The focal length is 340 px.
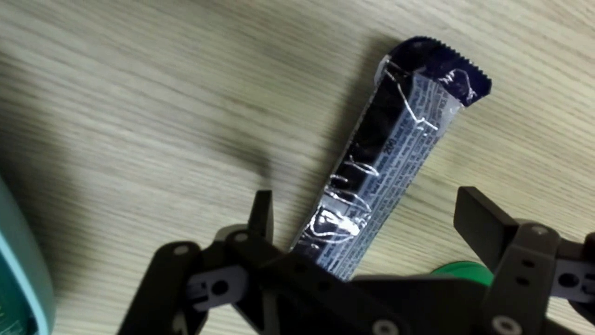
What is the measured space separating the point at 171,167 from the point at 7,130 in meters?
0.065

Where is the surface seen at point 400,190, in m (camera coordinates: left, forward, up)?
(-0.048, 0.163, -0.011)

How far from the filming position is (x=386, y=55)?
0.463ft

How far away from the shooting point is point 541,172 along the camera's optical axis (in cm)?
18.7

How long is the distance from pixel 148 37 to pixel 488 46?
0.470ft

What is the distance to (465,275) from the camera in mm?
202

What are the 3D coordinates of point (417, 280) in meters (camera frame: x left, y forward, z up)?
(-0.034, 0.098, -0.032)

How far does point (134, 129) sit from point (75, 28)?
4.3 cm

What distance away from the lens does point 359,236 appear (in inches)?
6.70

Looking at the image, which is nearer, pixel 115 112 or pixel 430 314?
pixel 430 314

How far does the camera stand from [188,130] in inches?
5.95

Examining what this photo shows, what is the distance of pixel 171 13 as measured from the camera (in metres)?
0.129

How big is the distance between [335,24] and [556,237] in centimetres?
11.1

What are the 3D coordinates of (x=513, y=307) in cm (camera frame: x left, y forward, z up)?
(-4.8, 7.6, -3.1)

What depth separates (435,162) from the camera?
175 millimetres

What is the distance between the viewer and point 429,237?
199 millimetres

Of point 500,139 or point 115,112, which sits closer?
point 115,112

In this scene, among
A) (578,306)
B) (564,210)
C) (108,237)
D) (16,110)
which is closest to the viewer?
(578,306)

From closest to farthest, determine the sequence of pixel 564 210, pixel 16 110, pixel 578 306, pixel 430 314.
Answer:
pixel 430 314, pixel 578 306, pixel 16 110, pixel 564 210

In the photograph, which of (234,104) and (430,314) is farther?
(234,104)

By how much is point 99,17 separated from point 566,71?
0.204m

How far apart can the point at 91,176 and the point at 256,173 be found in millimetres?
74

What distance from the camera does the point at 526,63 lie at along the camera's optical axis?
6.19 inches
